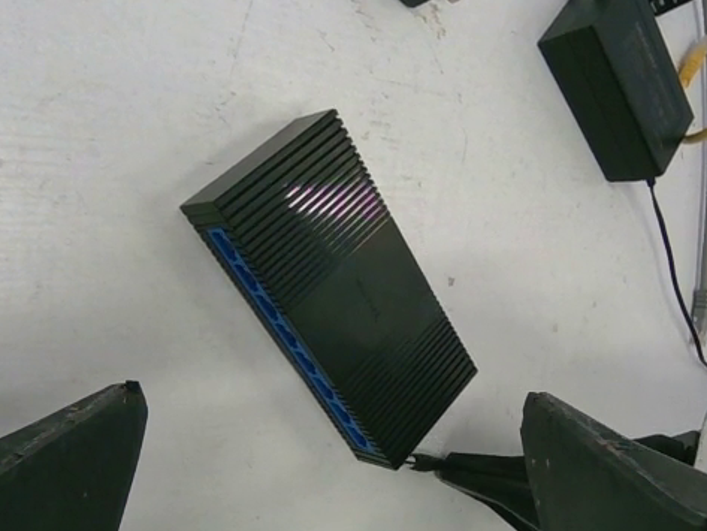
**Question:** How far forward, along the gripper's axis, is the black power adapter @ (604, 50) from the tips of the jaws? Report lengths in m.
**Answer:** Approx. 0.250 m.

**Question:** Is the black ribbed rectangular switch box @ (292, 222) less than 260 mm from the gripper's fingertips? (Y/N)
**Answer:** Y.

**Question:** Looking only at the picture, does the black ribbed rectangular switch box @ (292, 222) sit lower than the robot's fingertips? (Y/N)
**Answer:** N.

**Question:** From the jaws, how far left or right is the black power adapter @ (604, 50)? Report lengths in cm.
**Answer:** 13.6 cm to the right, more or less.

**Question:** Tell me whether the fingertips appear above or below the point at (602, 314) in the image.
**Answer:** In the image, the fingertips are below the point at (602, 314).

